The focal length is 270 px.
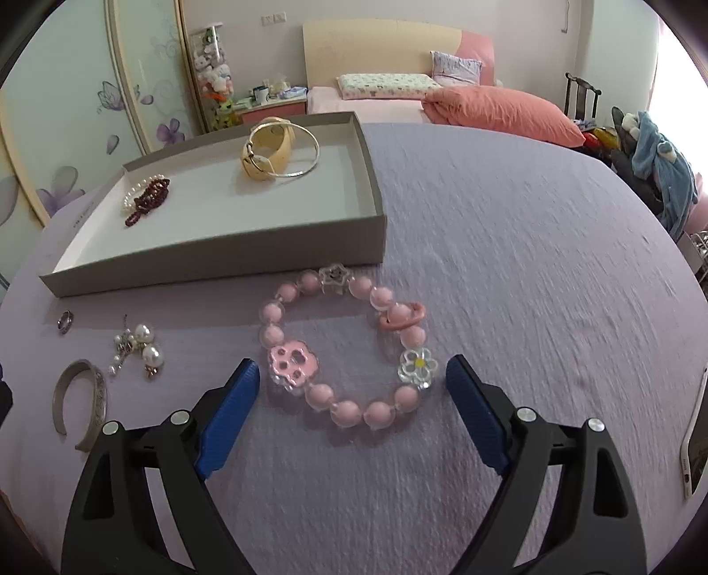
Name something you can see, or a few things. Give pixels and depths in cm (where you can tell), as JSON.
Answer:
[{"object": "pink bead bracelet", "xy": [350, 345]}, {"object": "tray", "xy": [213, 247], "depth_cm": 13.5}]

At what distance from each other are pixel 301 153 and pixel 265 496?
284 mm

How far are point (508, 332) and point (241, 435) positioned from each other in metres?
0.14

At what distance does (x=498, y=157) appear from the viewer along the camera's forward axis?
0.856ft

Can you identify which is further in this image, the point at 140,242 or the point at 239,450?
the point at 140,242

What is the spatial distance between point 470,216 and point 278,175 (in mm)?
164

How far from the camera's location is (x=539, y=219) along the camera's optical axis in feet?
0.62

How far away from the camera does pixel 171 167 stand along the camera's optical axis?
0.869ft

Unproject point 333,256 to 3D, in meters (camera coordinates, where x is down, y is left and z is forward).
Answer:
(-0.017, 0.011, 0.150)

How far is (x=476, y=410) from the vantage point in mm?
81

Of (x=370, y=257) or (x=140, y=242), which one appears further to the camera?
(x=140, y=242)

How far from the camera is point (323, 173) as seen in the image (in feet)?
0.74

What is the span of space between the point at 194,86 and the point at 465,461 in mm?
2388

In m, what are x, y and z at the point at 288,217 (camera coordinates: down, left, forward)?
(-0.050, 0.047, 0.190)

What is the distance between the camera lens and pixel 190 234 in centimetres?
18.7

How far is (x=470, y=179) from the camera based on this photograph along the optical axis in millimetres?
223

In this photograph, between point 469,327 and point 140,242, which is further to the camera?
point 140,242

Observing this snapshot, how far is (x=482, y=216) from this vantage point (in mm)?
190
